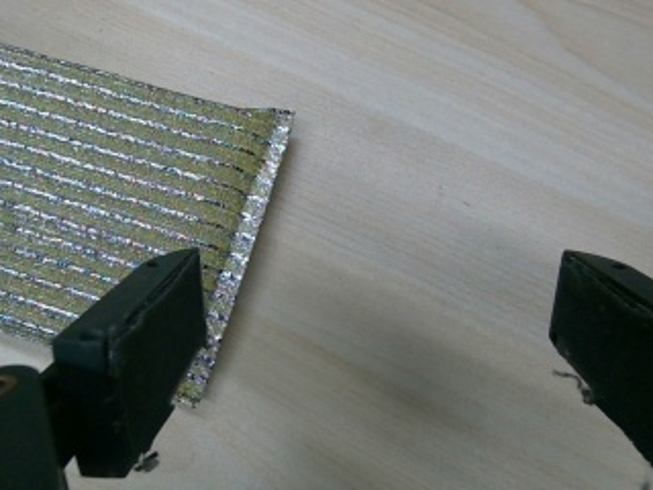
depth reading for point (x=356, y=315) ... 6 inches
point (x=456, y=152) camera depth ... 6 inches
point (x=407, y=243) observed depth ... 6 inches
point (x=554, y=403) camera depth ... 5 inches
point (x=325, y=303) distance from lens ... 6 inches
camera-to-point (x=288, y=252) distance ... 6 inches
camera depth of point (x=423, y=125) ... 6 inches
